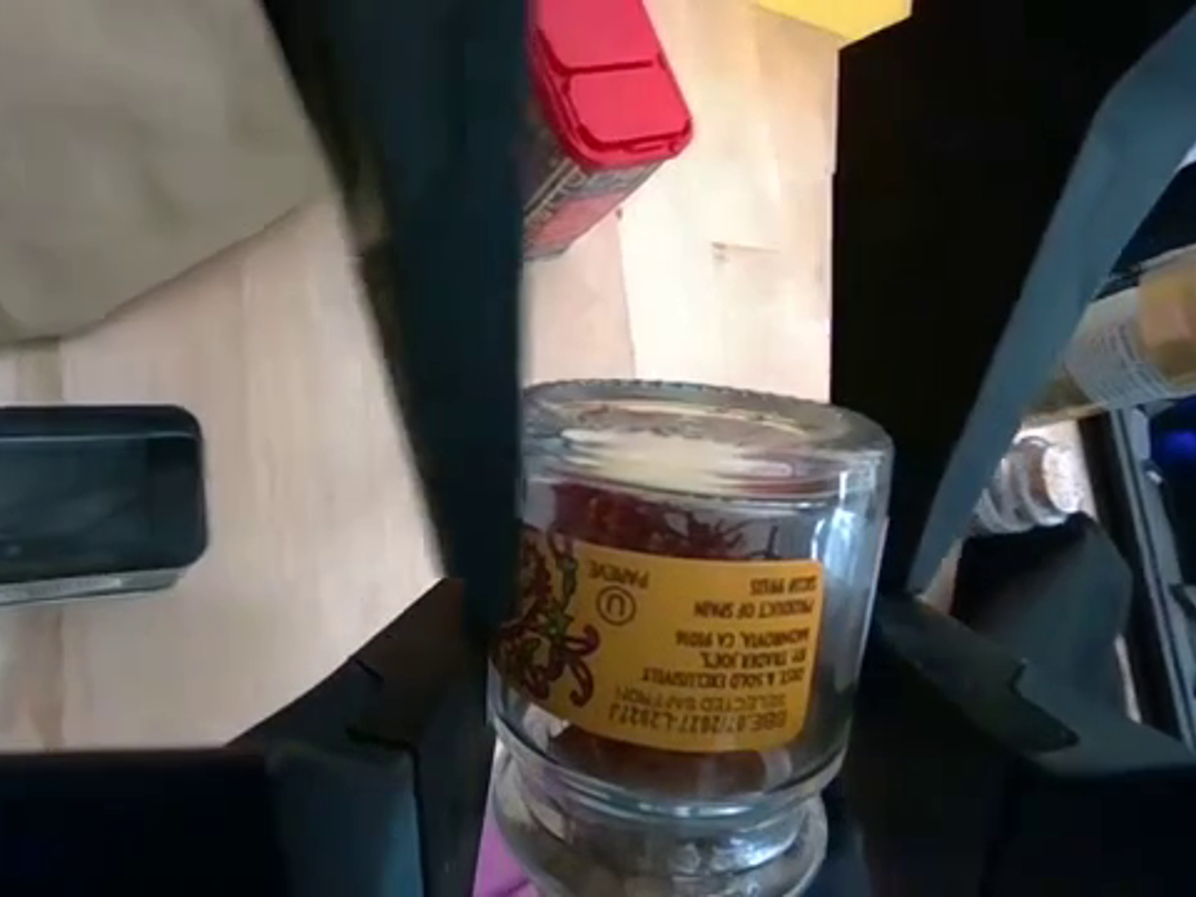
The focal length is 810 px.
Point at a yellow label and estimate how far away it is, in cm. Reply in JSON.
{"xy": [659, 646], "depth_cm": 7.1}
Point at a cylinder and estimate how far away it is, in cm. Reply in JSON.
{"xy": [1172, 337], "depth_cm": 33.5}
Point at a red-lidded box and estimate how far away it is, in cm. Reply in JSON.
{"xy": [609, 110], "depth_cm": 22.5}
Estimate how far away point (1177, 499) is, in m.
2.177
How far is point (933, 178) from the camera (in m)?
0.092
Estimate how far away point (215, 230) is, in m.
0.229
